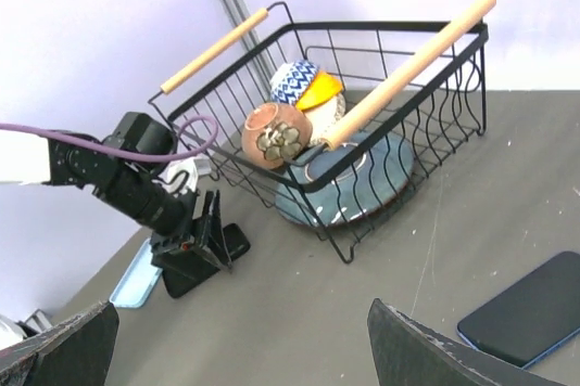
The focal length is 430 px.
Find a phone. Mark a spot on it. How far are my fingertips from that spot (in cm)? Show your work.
Where the fingertips would meet: pixel (242, 311), depth ≈ 14.9 cm
Phone: pixel (519, 326), depth ≈ 40.3 cm
Forward = object depth − fingertip depth = 40.3 − 14.9 = 25.4 cm
Right of the fingertips ≈ 25.9 cm
Down from the fingertips ≈ 5.0 cm
Distance = √(forward² + right² + down²) = √(25.4² + 25.9² + 5.0²) = 36.6 cm
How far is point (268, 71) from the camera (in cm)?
94.4
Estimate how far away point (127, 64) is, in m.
0.798
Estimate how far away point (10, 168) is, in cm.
43.3
